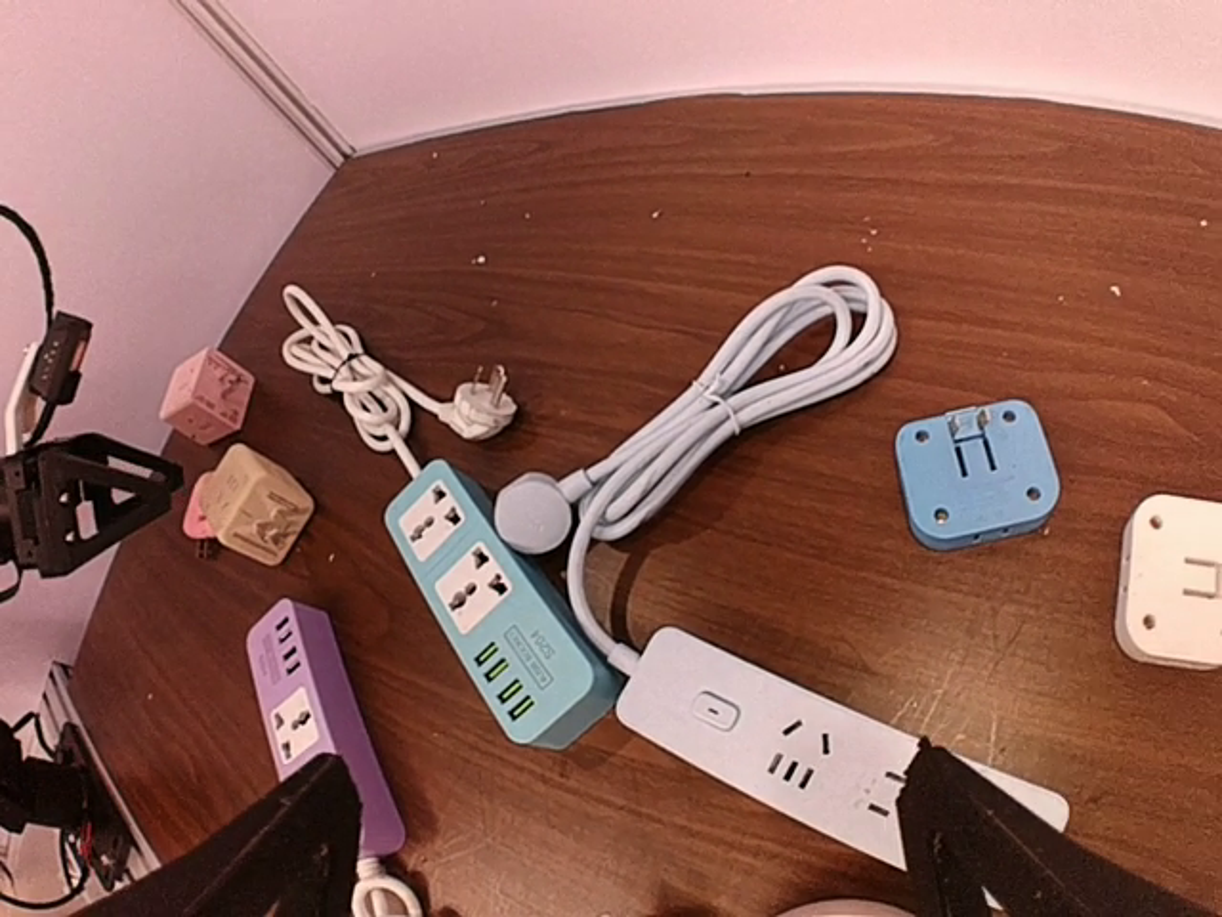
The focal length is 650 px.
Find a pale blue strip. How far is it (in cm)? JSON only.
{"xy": [501, 608], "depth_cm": 28.1}
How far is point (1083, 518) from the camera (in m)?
0.220
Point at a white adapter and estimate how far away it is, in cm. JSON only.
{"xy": [1175, 583], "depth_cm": 17.9}
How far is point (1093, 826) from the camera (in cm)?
16.8
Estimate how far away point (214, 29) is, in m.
0.544
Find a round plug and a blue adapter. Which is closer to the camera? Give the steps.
Round plug: pixel (531, 512), depth ≈ 29.9 cm
Blue adapter: pixel (974, 476), depth ≈ 23.4 cm
Compare the depths: 23.4 < 29.9
Closer to the camera: blue adapter
